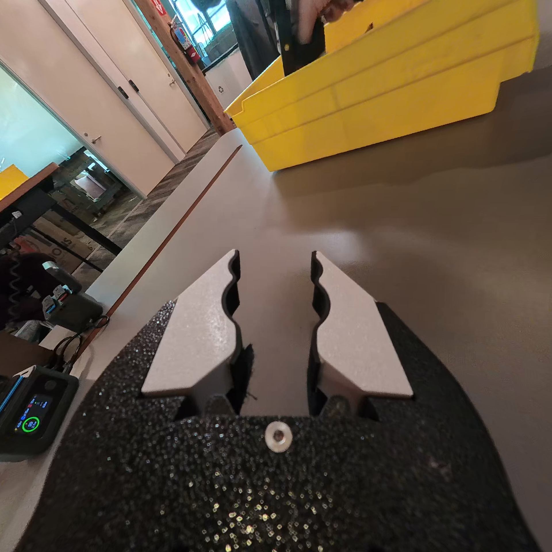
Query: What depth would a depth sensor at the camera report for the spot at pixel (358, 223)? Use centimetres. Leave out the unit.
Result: 21.5
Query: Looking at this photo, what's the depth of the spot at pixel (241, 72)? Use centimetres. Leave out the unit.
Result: 358.7
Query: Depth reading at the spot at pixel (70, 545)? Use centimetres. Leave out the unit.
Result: 3.7
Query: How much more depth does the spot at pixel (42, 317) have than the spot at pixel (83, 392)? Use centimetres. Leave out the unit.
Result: 116.1
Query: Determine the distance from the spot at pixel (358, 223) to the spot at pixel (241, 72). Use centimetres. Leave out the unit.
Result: 461.8
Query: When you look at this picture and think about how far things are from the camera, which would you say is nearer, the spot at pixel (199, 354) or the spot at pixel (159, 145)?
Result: spot at pixel (199, 354)
